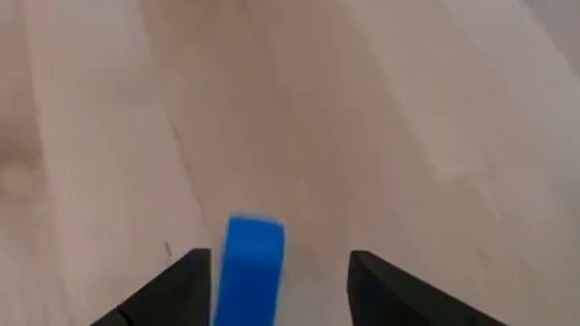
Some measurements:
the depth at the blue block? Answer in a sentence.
The distance from the camera to the blue block is 13.7 centimetres.

